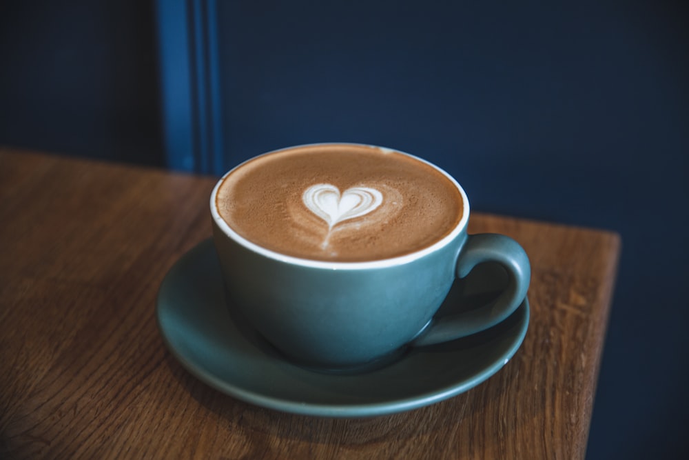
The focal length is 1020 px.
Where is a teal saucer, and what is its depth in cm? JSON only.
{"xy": [311, 389], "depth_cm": 41.9}
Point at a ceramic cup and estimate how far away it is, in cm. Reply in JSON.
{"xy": [364, 294], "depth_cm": 40.0}
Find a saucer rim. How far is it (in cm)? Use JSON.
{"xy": [324, 407], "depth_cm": 39.5}
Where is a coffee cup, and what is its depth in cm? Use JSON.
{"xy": [353, 254], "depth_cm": 40.4}
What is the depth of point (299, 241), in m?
0.41
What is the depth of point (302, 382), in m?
0.42
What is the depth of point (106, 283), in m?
0.52
